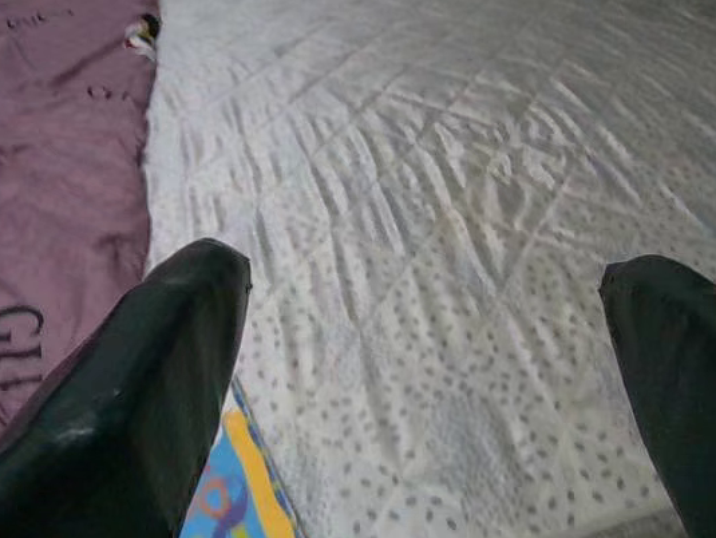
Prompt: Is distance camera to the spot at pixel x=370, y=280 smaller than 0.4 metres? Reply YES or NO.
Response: NO.

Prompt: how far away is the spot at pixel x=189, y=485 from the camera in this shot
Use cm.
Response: 8.0 centimetres.

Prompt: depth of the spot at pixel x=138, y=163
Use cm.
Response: 64.1 centimetres.

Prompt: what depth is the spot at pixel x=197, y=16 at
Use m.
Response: 0.922 metres.

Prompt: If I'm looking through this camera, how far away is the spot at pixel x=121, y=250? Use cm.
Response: 53.2 centimetres.

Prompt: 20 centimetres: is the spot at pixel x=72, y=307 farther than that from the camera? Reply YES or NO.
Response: YES.

